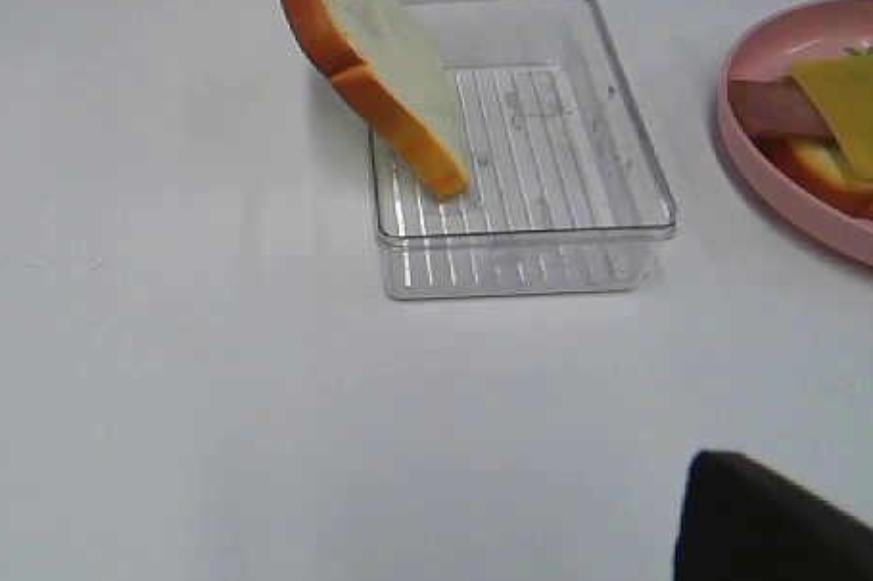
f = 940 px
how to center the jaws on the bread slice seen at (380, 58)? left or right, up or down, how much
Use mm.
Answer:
44 millimetres to the right, then 9 millimetres up.
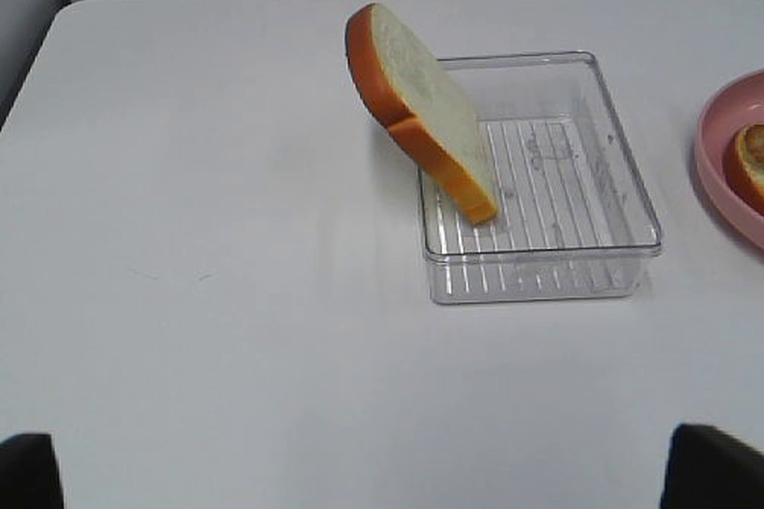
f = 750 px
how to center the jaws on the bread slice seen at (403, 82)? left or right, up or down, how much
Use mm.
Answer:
29 millimetres to the right, then 27 millimetres up.
